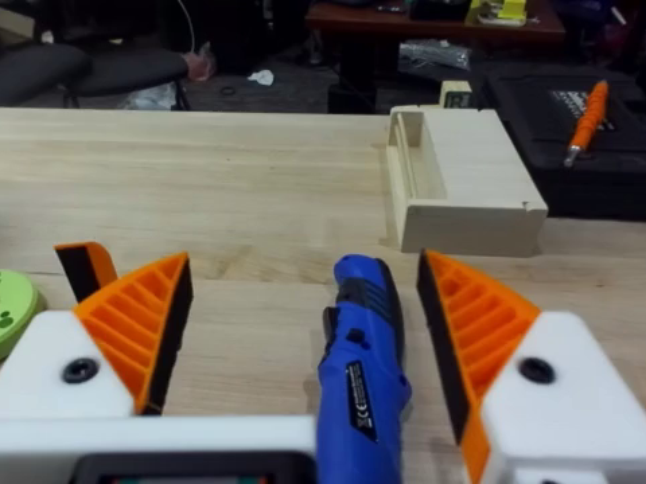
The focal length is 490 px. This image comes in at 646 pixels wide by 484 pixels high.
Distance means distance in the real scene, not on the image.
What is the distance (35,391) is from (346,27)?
1396 mm

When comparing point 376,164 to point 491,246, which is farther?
point 376,164

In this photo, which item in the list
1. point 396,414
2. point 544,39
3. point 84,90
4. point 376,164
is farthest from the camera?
point 84,90

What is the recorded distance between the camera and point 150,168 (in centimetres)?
53.3

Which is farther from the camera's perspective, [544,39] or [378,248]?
[544,39]

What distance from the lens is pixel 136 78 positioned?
6.155ft

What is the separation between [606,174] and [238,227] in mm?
325

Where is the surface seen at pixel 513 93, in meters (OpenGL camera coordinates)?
(0.212, 0.167, -0.560)

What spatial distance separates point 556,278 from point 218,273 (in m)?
0.279

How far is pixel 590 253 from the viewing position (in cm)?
44.1

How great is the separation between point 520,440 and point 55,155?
58.2 cm

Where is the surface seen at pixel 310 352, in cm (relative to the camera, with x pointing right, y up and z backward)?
(-0.9, -7.9, -34.9)

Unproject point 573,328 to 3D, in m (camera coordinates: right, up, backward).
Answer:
(0.066, -0.023, -0.134)

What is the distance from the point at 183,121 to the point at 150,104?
2.083 m

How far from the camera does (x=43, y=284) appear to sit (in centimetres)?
39.2

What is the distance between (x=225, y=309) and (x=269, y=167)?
21.2cm

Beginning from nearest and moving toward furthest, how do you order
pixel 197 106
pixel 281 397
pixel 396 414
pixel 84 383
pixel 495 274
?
pixel 84 383, pixel 396 414, pixel 281 397, pixel 495 274, pixel 197 106

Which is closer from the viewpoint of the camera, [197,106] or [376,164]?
[376,164]

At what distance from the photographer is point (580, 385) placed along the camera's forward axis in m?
0.117

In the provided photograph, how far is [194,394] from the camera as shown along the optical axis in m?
0.320

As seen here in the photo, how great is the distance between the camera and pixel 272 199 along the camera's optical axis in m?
0.493

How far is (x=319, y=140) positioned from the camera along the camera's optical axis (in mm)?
589

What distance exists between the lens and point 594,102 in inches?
19.91
